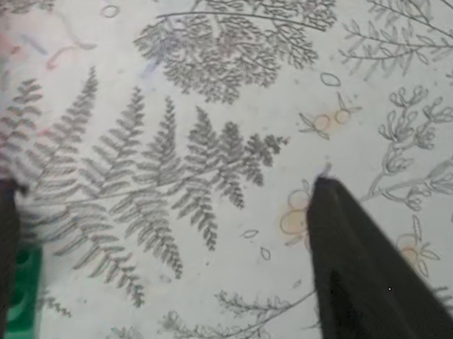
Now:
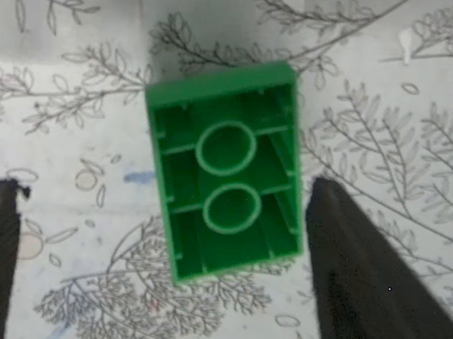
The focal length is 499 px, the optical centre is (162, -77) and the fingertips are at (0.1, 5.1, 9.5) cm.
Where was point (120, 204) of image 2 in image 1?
out of view
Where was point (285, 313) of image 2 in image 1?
[328, 71]
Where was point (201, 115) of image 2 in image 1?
out of view
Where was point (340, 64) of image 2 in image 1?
out of view
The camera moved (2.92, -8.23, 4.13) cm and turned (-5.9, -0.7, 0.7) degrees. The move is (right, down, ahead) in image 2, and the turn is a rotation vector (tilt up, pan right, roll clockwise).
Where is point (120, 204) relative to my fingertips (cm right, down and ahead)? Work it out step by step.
Same point in image 1: out of view, so can't triangulate
Depth by eye ~ 13.6 cm
Right of the camera ~ -1.2 cm
Down from the camera ~ 7.2 cm
From the fingertips = (right, down, depth) - fingertips = (-1.2, 7.2, 13.6) - (0.1, 5.1, 9.5) = (-1.3, 2.1, 4.1) cm
Between the fingers? no
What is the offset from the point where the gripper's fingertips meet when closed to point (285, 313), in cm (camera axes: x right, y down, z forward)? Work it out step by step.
Same point in image 1: (328, 71)
Lens distortion: small
With the camera's turn undone = (328, 71) rotated by (5.9, 0.7, -0.7) degrees = (332, 15)
Disparity in y = 15 - 313 = -298 px
Pixels from centre = 15 - (-77) = 92 px
Depth = (focal length * move down - pixels from centre * move ahead) / disparity = (499 * (-8.23) - 92 * 4.13) / (-298) = (-4106.77 - 379.96) / (-298) = -4486.73 / (-298) = 15.1 cm
Right of the camera ~ 3.7 cm
Down from the camera ~ 11.0 cm
From the fingertips = (right, down, depth) - fingertips = (3.7, 11.0, 15.1) - (0.1, 5.1, 9.5) = (3.6, 5.9, 5.6) cm
Between the fingers? no
